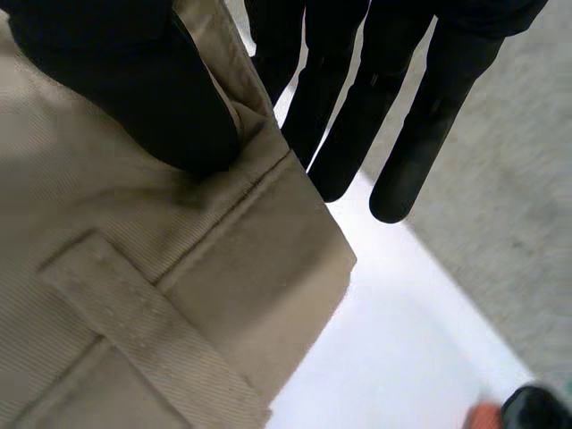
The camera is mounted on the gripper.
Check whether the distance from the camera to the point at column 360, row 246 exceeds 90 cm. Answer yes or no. No
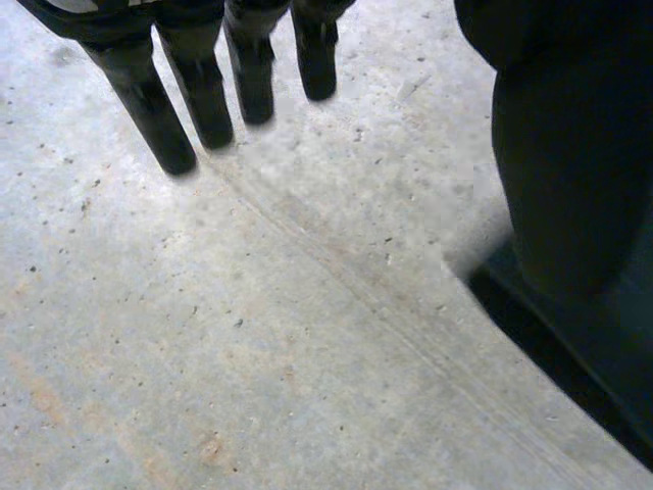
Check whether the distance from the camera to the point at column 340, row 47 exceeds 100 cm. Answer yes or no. No
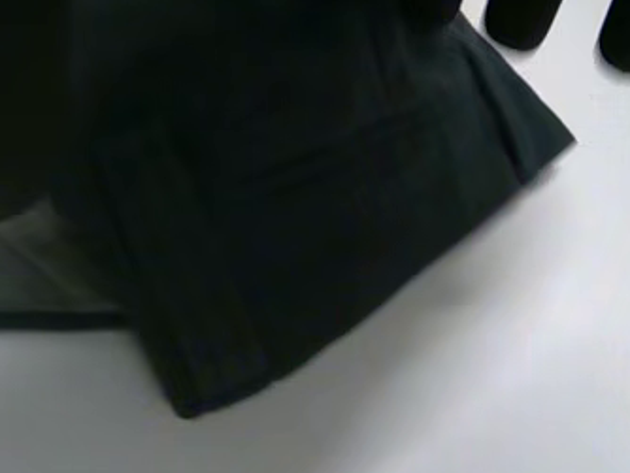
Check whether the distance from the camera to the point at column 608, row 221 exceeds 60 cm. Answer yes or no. No
